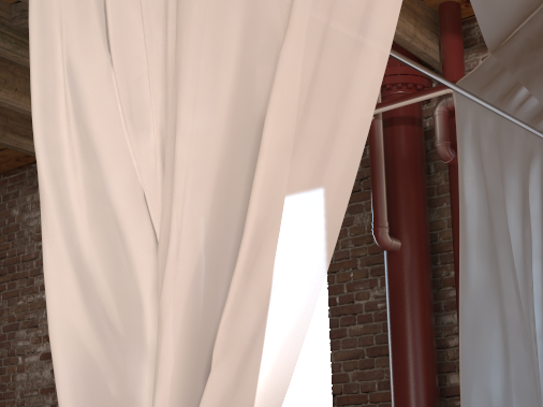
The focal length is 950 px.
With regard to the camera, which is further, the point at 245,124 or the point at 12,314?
the point at 12,314

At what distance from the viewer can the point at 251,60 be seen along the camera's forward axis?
4.64 ft

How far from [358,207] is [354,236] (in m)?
0.17

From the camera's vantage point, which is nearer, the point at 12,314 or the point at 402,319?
the point at 402,319

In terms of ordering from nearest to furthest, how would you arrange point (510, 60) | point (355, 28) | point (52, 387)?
point (355, 28) < point (510, 60) < point (52, 387)

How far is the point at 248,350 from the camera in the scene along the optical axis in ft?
4.35

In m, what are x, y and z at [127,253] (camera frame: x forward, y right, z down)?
(1.56, -0.23, 0.08)

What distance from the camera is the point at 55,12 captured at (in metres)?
1.68

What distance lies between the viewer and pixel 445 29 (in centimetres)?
515

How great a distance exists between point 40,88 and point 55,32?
0.11 meters

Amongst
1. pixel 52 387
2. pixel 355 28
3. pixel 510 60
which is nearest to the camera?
pixel 355 28

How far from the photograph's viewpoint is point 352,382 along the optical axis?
215 inches

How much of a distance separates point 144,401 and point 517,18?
1.77 m

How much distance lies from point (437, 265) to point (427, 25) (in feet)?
4.28

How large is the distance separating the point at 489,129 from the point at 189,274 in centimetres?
189

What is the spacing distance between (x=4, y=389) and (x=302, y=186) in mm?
6849

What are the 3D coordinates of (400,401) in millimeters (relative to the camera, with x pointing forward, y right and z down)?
(4843, 672, 1028)

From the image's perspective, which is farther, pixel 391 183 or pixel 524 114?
pixel 391 183

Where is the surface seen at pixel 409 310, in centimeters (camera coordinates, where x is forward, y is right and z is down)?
(493, 72, 56)

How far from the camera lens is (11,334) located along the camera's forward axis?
7709 millimetres

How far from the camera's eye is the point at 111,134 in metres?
1.59

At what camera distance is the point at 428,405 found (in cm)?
481

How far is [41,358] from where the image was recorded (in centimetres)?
741
